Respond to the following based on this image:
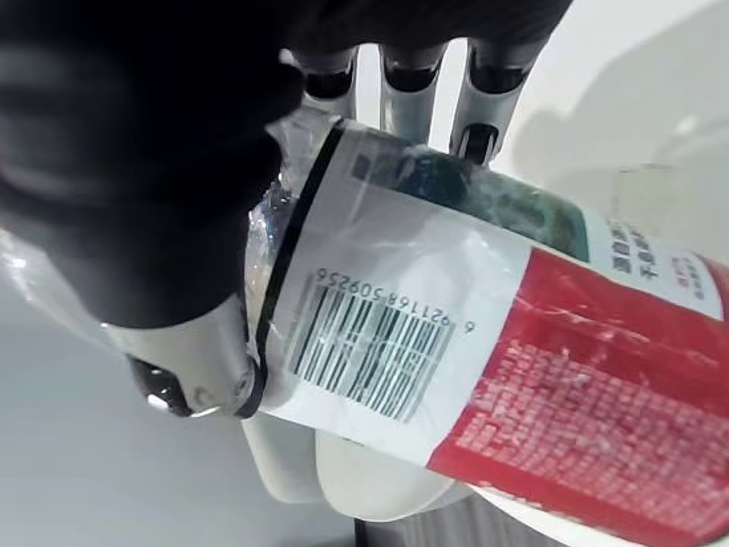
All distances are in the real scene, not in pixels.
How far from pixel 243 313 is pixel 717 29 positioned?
20.4cm

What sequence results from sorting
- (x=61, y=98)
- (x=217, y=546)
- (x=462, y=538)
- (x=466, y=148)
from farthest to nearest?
(x=217, y=546) → (x=462, y=538) → (x=466, y=148) → (x=61, y=98)

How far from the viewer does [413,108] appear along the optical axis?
0.132 meters

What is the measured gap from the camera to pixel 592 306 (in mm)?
90

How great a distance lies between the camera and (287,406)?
98mm

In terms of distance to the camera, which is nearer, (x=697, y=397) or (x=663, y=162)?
(x=697, y=397)

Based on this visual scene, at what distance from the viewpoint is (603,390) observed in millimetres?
88

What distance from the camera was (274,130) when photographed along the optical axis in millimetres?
89

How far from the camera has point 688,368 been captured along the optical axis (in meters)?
0.090

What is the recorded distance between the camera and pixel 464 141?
0.131 m

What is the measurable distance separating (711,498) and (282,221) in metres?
0.115

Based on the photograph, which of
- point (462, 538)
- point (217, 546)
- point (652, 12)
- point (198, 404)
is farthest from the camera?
point (217, 546)

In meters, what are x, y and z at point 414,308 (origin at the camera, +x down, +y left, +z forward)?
(0.007, -0.010, 0.086)

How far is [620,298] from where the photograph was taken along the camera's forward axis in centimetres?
9.3

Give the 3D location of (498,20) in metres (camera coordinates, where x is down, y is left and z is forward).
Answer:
(-0.040, -0.021, 0.066)

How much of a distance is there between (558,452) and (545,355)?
0.078ft

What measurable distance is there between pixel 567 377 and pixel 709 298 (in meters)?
0.045

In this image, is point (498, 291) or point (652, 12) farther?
point (652, 12)

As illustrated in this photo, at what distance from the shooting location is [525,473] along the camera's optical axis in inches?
3.76

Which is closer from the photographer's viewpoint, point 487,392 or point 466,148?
point 487,392

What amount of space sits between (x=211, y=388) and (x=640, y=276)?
3.88 inches

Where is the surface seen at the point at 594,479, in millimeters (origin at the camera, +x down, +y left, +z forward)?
(47, -52, 96)

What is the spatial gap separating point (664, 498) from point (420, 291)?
76mm
